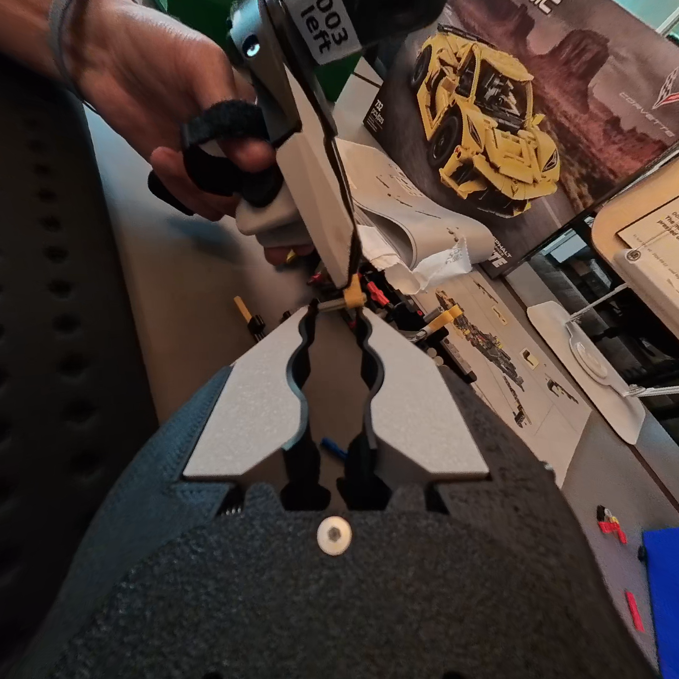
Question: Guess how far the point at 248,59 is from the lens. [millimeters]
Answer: 116 millimeters

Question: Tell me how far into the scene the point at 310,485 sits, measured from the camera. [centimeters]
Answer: 16.4 centimeters

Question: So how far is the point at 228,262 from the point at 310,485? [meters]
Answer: 0.169 meters

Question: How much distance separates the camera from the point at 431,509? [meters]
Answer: 0.064 meters

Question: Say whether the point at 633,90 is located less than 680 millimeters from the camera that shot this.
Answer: Yes

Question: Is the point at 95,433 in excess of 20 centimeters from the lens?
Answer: No

